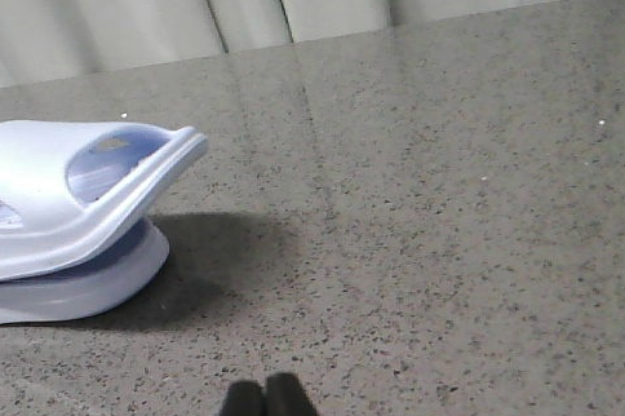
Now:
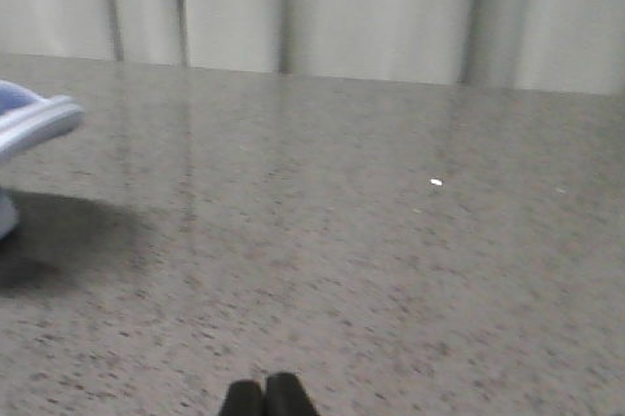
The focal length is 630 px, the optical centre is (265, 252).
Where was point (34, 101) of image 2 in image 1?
[164, 139]
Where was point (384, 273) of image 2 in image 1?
[563, 248]
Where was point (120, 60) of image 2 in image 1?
[227, 52]
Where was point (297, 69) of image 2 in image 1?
[411, 17]
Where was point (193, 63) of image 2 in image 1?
[299, 38]
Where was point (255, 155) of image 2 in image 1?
[386, 130]
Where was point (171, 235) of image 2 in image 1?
[318, 240]
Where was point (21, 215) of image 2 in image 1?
[171, 241]
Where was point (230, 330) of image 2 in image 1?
[403, 341]
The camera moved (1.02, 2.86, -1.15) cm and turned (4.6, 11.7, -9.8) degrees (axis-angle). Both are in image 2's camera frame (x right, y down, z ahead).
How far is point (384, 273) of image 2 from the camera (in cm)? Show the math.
In image 1: (563, 248)
Lens distortion: small
Corrected for the turn = (563, 248) rotated by (-4.6, -11.7, 9.8) degrees = (412, 334)
Parallax in y = 334 - 273 = 61 px
Pixels from centre = 334 - 252 = 82 px
Depth = (focal length · move down - pixels from centre · move ahead) / parallax = (630 · 2.86 - 82 · (-1.15)) / 61 = (1801.8 - (-94.3)) / 61 = 1896.1 / 61 = 31.1 cm
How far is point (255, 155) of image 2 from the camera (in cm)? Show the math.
In image 1: (386, 130)
Lens distortion: small
Corrected for the turn = (386, 130) rotated by (-4.6, -11.7, 9.8) degrees = (270, 194)
Parallax in y = 194 - 155 = 39 px
Pixels from centre = 194 - 252 = -58 px
Depth = (focal length · move down - pixels from centre · move ahead) / parallax = (630 · 2.86 - (-58) · (-1.15)) / 39 = (1801.8 - 66.7) / 39 = 1735.1 / 39 = 44.5 cm
